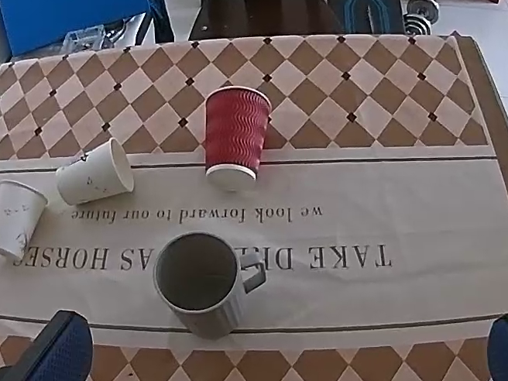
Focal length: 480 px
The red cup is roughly 7.4 cm across.
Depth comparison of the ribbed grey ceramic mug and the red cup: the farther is the red cup.
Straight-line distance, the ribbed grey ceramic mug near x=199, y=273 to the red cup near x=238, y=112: 21.4 cm.
